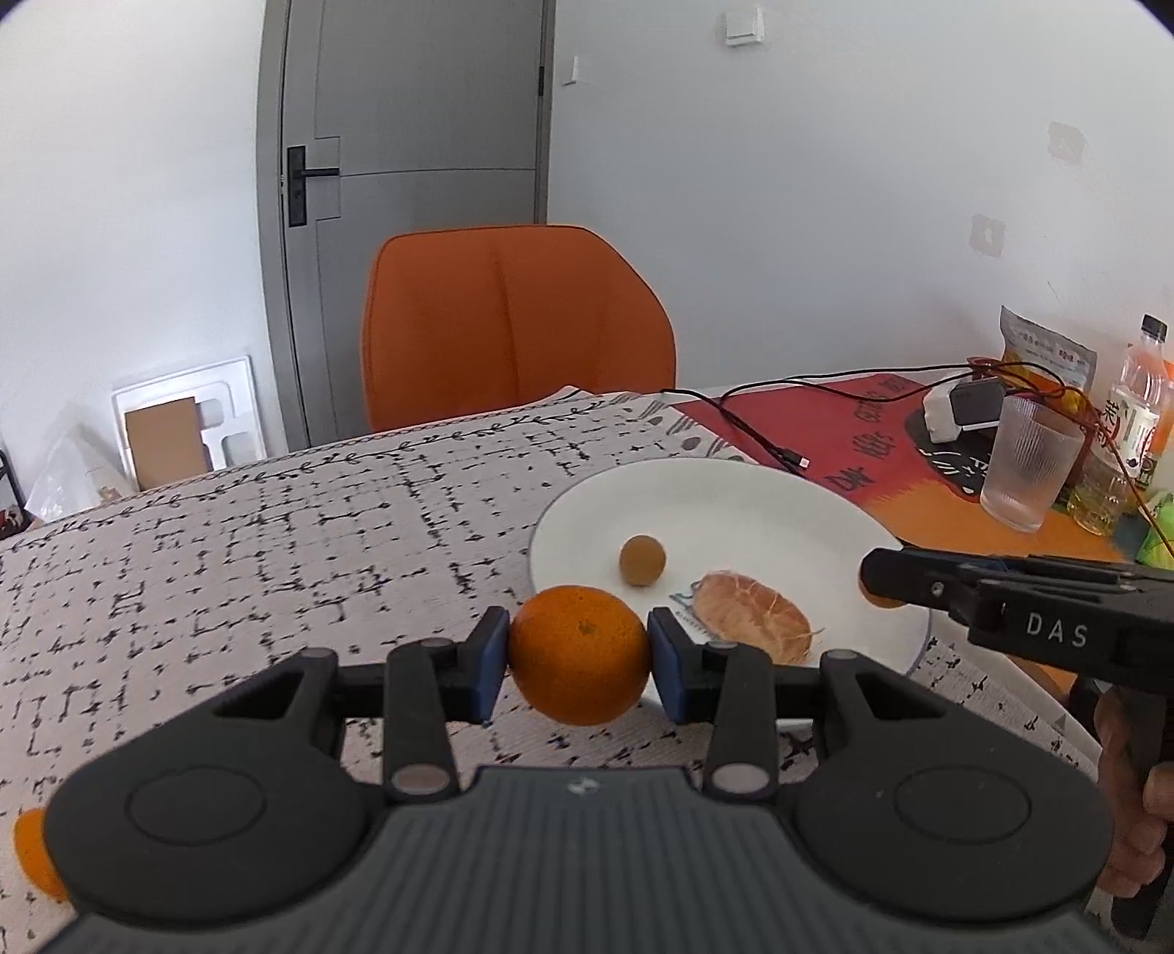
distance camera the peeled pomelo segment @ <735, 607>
About 26 cm.
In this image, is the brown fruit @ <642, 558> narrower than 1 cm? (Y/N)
N.
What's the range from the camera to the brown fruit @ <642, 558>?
About 29 cm.
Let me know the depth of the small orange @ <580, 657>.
About 12 cm.
